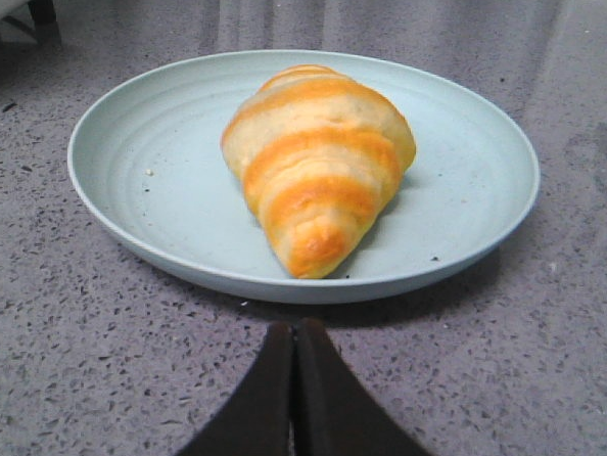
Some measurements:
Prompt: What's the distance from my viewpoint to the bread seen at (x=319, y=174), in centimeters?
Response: Roughly 18.4 cm.

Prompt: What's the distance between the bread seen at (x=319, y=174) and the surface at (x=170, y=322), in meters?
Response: Close to 0.074 m.

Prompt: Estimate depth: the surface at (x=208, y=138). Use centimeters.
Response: Depth: 26.3 cm.

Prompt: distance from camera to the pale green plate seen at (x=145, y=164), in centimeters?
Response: Roughly 23.8 cm.

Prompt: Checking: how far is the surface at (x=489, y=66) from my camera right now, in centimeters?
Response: Roughly 36.9 cm.

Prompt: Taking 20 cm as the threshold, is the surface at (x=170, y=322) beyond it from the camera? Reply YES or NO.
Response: NO.

